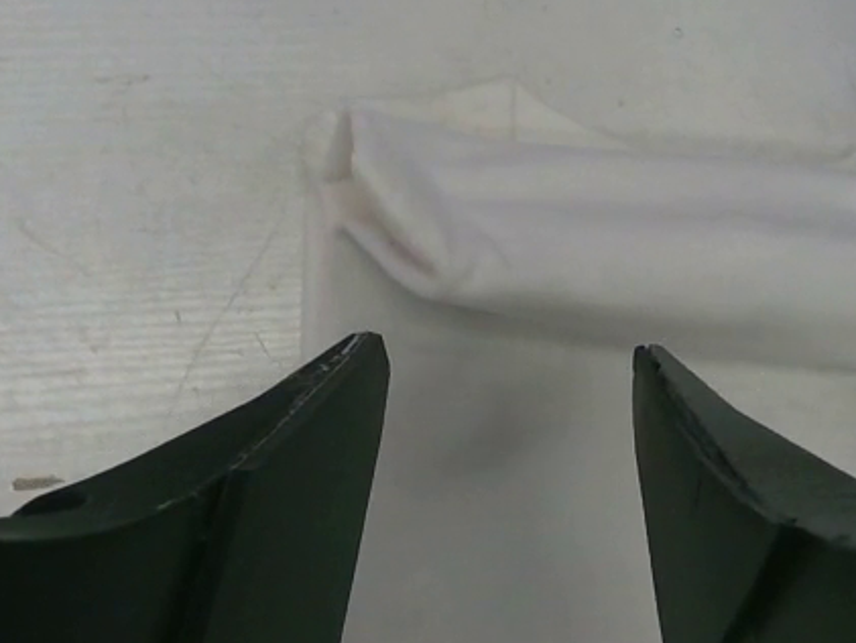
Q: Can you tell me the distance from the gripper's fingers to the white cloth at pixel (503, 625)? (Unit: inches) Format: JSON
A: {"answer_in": 5.8}
